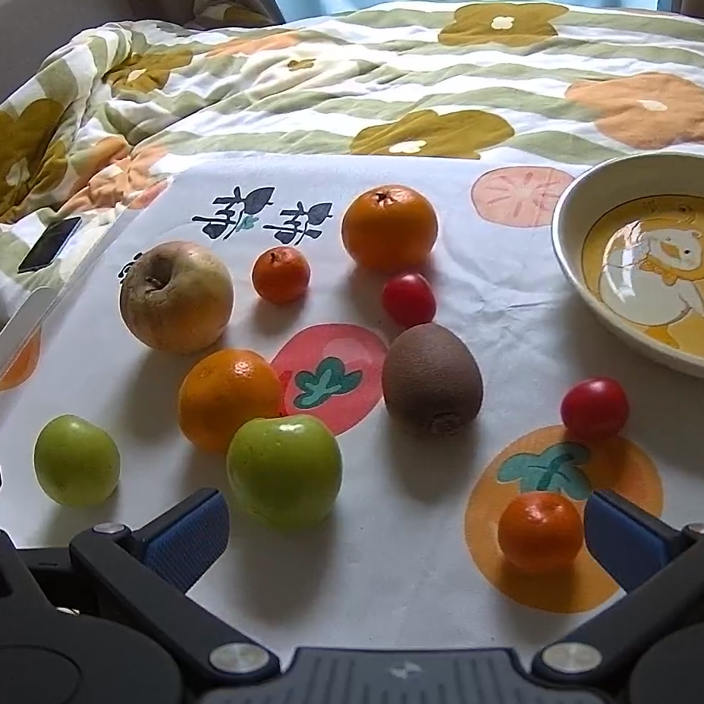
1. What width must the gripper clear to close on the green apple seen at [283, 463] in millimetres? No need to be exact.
About 52 mm.
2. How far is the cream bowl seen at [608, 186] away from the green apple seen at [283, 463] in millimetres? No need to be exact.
About 279 mm.
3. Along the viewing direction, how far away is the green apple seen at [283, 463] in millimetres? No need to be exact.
About 238 mm.
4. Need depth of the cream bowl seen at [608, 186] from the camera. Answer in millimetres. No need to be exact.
About 357 mm.
